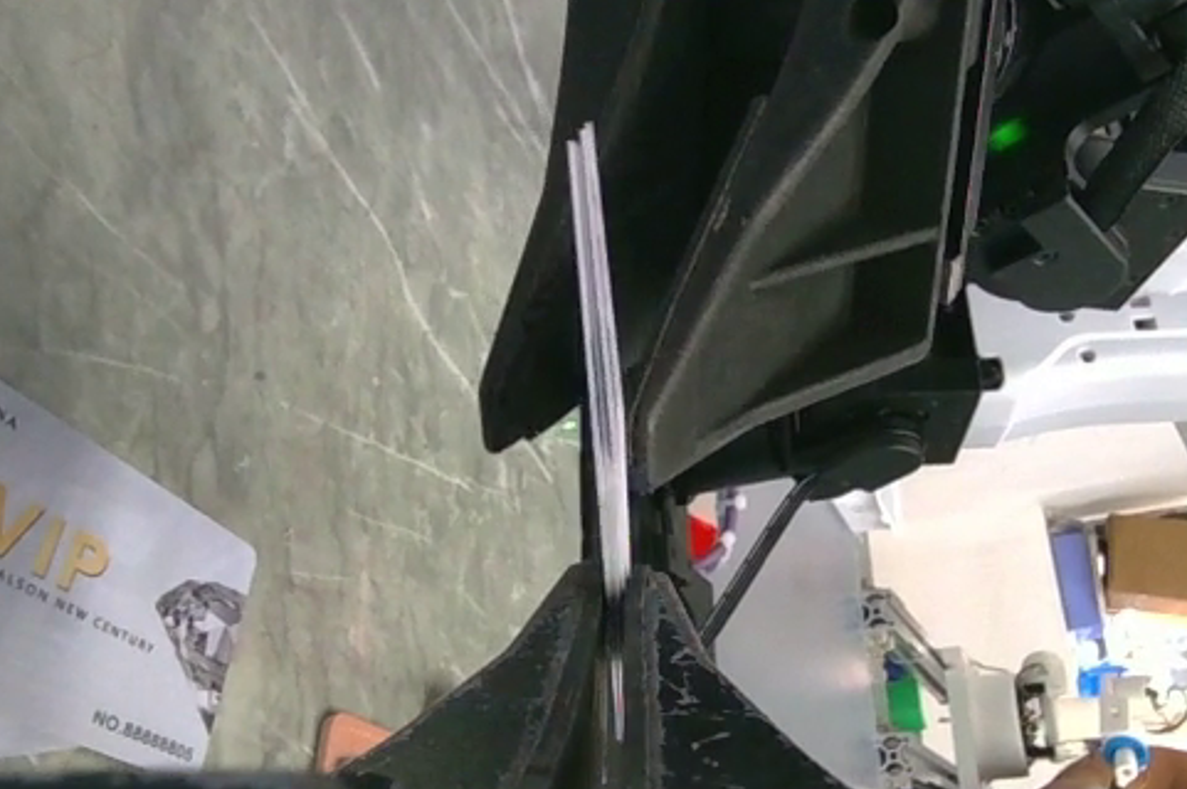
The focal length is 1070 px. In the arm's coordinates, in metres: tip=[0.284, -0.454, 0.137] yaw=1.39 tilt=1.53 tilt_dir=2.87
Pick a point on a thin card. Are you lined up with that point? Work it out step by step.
Thin card: pixel (1, 565)
Going straight down, the gripper lands at: (64, 703)
Offset right in the image ≈ -0.020 m
Offset up in the image ≈ 0.017 m
Image right, in the arm's axes = (cos(yaw), sin(yaw)) = (cos(1.39), sin(1.39)) = (0.180, 0.984)
Image up, in the arm's axes = (-sin(yaw), cos(yaw)) = (-0.984, 0.180)
Move = offset right × image right + offset up × image up = -0.020 × (0.180, 0.984) + 0.017 × (-0.984, 0.180) = (-0.020, -0.017) m
Goal = tip + move = (0.284, -0.454) + (-0.020, -0.017) = (0.264, -0.471) m
Distance to move = √((-0.020)² + (-0.017)²) = 0.026 m
Lined up (within 0.02 m)? 0.026 ≥ 0.02, so no
